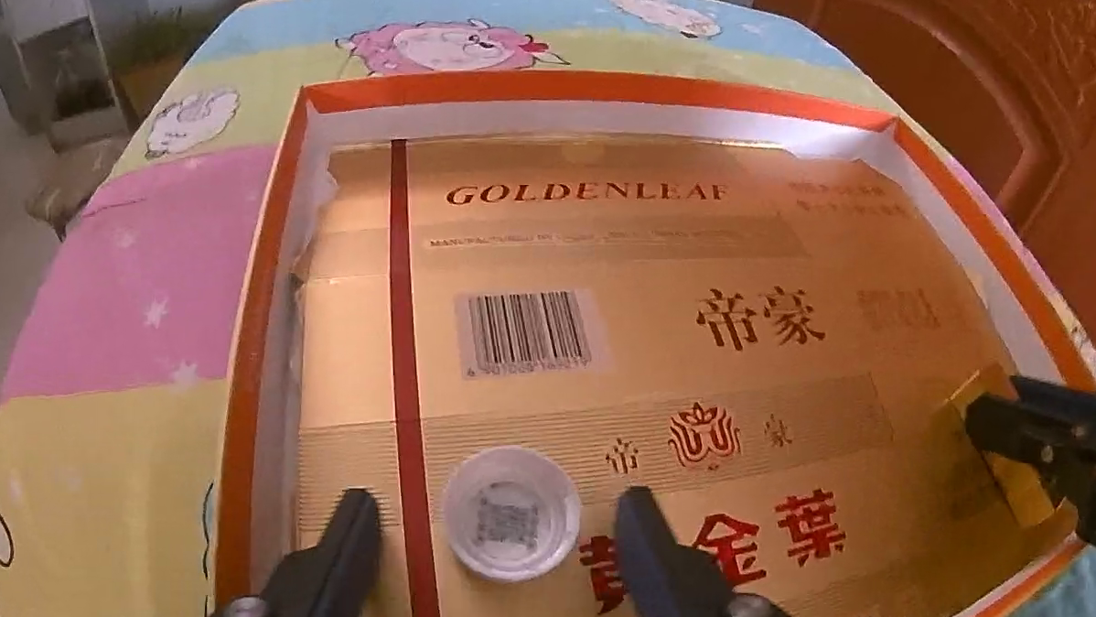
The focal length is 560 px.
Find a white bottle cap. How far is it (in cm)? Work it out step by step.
Pixel: (509, 503)
Edge pixels: (499, 447), (526, 580)
Size in pixels = √((526 - 499)² + (580 - 447)²) = 136 px
Real size ≈ 3.0 cm
Distance from the camera = focal length · real size / size in pixels = 560 · 3.0 / 136 = 12.4 cm
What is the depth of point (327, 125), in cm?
20.6
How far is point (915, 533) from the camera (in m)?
0.129
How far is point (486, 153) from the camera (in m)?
0.216
